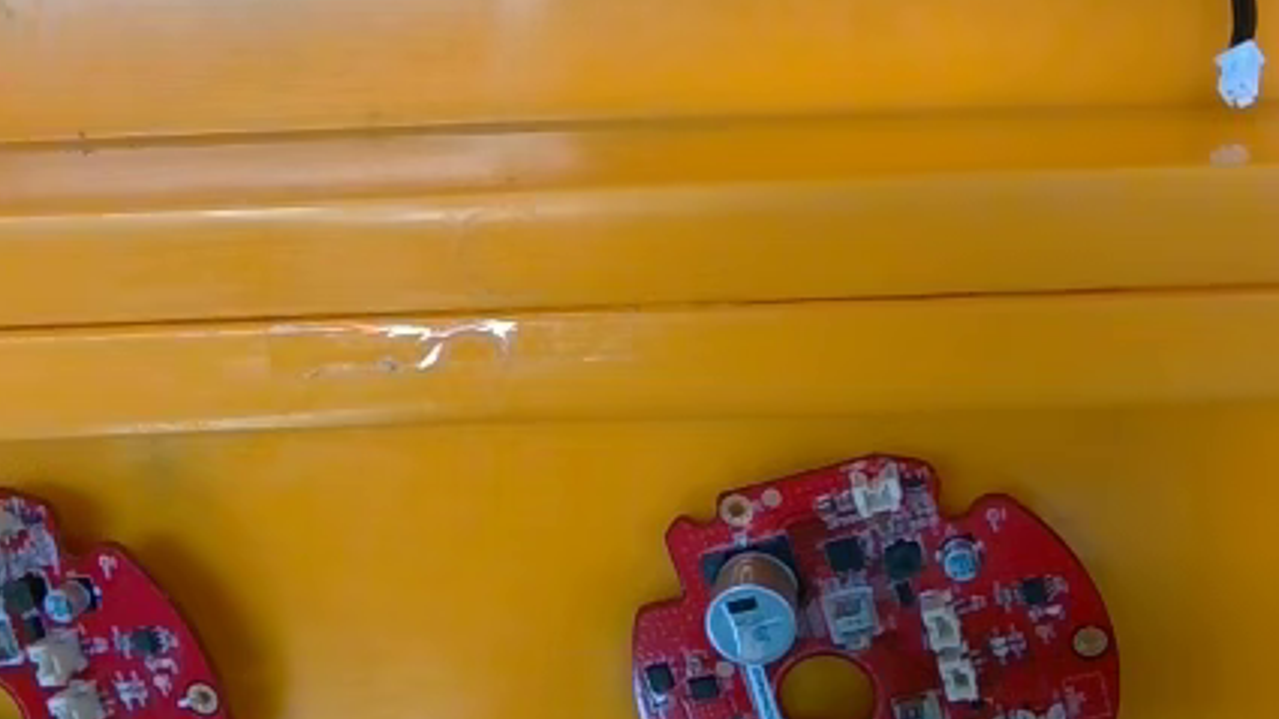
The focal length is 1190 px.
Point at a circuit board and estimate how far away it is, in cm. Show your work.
Location: (982, 660)
Edge pixels: (636, 672), (1117, 672)
Size in pixels = 1117 - 636 = 481 px
Actual size ≈ 9.1 cm
Depth = focal length * actual size / size in pixels = 1190 * 9.1 / 481 = 22.5 cm
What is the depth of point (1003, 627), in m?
0.22
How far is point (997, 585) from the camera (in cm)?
21.5
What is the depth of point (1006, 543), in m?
0.21
